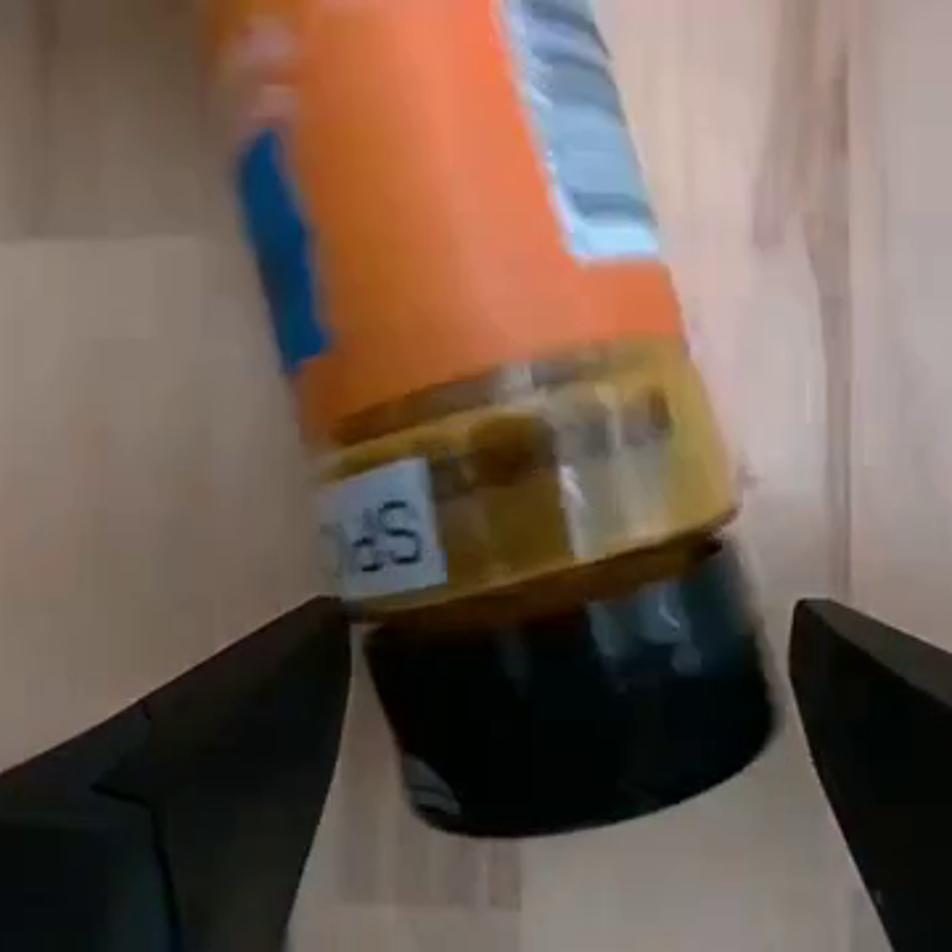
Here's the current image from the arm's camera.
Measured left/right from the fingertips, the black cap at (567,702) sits 0.4 centimeters left.
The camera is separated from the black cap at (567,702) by 8.3 centimeters.
